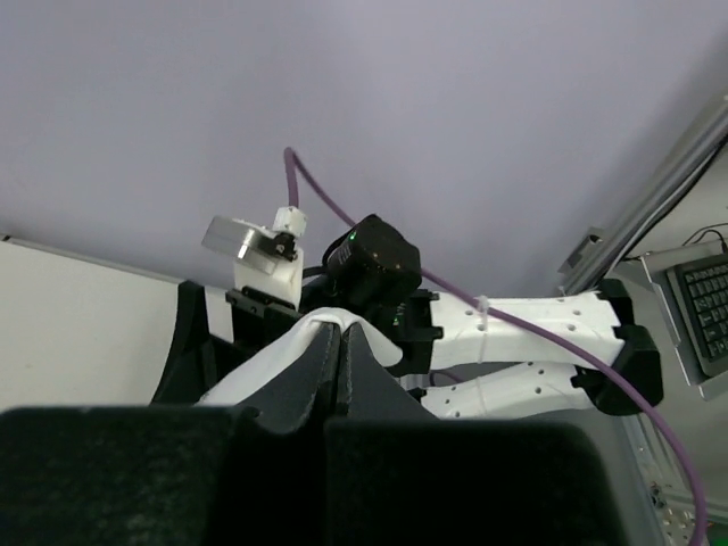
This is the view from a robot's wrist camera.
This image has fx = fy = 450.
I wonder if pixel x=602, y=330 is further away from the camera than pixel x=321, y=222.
No

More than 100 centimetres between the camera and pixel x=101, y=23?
No

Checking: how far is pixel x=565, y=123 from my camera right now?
The picture puts pixel x=565, y=123 at a depth of 59.5 centimetres.

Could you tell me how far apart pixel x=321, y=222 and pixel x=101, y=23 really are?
Pixel x=101, y=23 lies at a distance from pixel x=321, y=222 of about 39.4 centimetres.

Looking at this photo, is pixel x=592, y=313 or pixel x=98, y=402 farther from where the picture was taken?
Comparing how far pixel x=592, y=313 and pixel x=98, y=402 are from the camera, the farther is pixel x=98, y=402.

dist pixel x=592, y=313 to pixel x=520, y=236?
The Euclidean distance from pixel x=592, y=313 to pixel x=520, y=236 measures 31.9 centimetres.

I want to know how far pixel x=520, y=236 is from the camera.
From where the picture was taken, pixel x=520, y=236 is about 73.0 centimetres away.

